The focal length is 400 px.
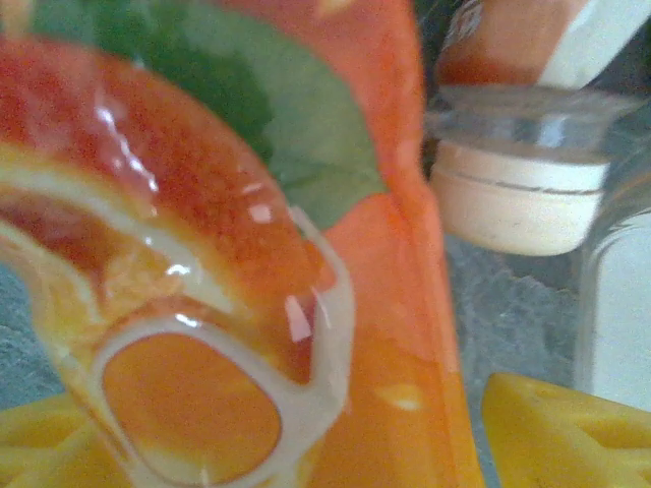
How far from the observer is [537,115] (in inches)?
2.50

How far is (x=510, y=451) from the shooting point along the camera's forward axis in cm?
8.1

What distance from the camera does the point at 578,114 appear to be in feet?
0.20

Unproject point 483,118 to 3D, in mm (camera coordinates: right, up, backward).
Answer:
(26, 21, -68)

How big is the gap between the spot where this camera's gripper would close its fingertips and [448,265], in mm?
43

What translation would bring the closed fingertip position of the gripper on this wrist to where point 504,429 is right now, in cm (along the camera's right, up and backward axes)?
(3.6, -0.5, 1.0)

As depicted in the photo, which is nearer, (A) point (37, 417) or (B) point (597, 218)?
(A) point (37, 417)

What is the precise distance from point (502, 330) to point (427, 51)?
0.07 meters

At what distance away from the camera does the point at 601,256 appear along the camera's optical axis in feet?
0.35

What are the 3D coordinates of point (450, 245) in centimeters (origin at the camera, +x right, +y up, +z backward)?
(3.1, -0.1, -10.2)

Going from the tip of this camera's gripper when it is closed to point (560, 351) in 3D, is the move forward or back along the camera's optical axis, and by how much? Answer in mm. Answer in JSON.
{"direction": "forward", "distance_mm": 20}

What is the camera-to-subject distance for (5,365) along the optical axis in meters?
0.10

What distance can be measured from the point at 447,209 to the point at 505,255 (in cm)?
3.7

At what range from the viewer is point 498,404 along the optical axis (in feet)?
0.28

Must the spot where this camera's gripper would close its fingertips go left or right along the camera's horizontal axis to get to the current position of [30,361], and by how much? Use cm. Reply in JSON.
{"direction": "left", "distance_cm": 7.4}

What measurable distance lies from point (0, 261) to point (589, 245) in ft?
0.48

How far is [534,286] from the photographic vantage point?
108 mm

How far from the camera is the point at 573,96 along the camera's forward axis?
6.1cm

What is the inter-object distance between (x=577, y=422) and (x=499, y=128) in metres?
0.05

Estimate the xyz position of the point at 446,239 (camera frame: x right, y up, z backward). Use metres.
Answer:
(0.030, 0.000, -0.102)

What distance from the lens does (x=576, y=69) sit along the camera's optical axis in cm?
6.0

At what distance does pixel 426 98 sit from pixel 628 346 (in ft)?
0.31

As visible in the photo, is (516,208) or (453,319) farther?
(453,319)

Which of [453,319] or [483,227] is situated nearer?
[483,227]
